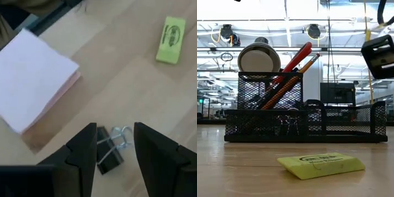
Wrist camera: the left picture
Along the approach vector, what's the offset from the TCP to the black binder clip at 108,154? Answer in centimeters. 2.5
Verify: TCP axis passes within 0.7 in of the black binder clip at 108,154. No
